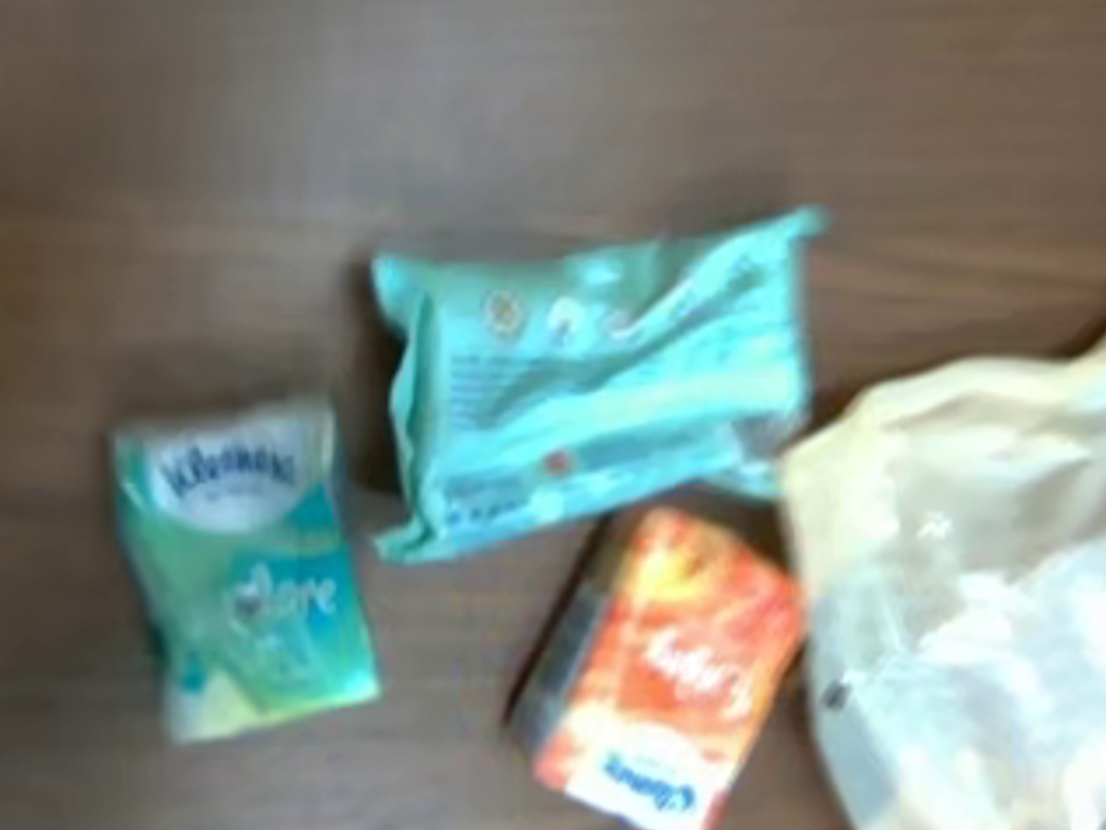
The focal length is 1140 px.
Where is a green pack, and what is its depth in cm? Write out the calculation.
Location: (229, 481)
Opposite edges: (217, 420), (269, 724)
Apparent size = √((269 - 217)² + (724 - 420)²) = 308 px
Real size ≈ 7.2 cm
Depth = focal length · real size / apparent size = 1140 · 7.2 / 308 = 26.6 cm
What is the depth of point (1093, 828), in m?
0.318
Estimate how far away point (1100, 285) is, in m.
0.337
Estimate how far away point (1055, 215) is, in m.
0.332
